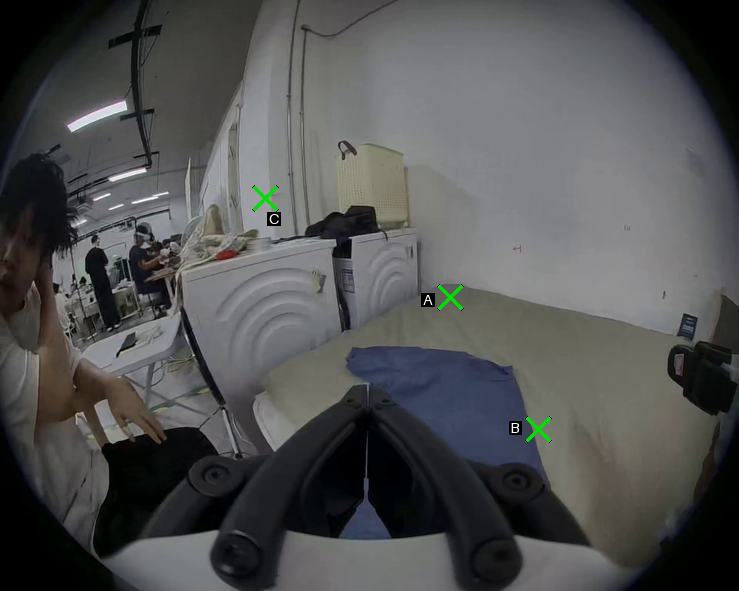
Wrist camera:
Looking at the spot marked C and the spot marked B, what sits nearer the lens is the spot marked B.
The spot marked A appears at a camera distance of 1074mm.
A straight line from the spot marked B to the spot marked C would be 1930mm long.
